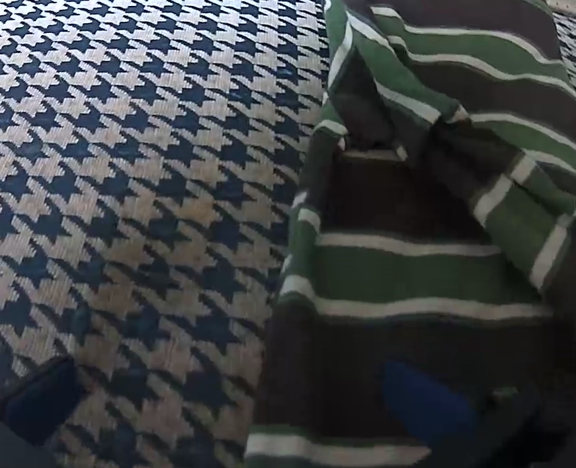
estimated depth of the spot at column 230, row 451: 13.9 centimeters
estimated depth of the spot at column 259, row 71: 26.1 centimeters
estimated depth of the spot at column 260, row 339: 16.5 centimeters
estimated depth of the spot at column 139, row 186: 20.5 centimeters
